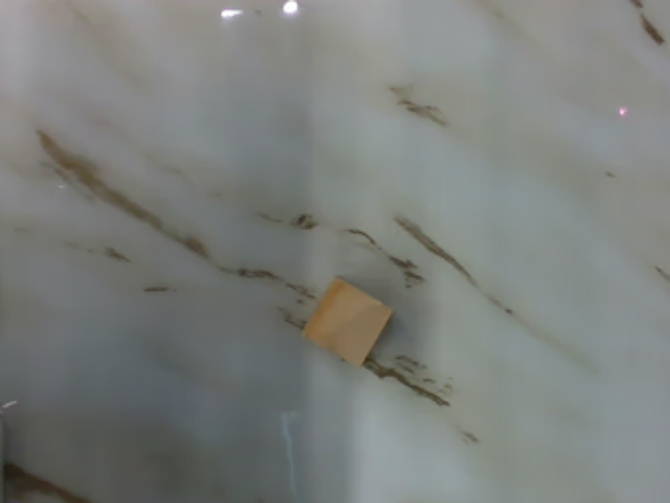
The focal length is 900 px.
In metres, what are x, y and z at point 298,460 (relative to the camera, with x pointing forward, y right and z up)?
(0.416, -0.017, -0.097)

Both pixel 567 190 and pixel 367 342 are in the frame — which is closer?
pixel 367 342

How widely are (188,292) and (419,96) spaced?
0.462 ft

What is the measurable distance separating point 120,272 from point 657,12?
277 millimetres

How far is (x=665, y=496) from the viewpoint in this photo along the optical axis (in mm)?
418

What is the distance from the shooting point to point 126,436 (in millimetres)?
415

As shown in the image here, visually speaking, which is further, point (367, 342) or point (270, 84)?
point (270, 84)

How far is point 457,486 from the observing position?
0.42 meters

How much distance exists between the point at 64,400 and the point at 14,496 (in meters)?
0.05

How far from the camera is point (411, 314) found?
1.373 feet

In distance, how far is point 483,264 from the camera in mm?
419

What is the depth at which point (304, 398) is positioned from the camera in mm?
417

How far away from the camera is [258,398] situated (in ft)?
1.37

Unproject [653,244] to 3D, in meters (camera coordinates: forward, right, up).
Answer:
(0.421, 0.148, 0.003)

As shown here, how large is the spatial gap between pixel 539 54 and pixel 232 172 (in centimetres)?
15.3

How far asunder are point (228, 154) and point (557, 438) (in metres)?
0.20

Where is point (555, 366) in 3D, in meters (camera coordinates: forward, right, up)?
(0.419, 0.103, -0.053)

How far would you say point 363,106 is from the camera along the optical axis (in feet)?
1.38

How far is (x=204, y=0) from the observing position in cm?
42.1

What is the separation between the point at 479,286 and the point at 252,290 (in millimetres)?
106
